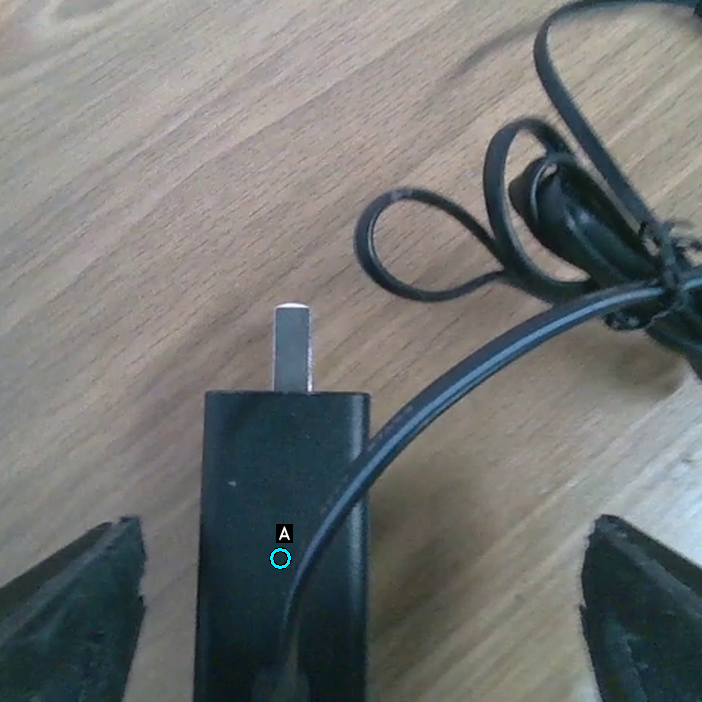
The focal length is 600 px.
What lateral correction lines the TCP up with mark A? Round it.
0.01 m to the left
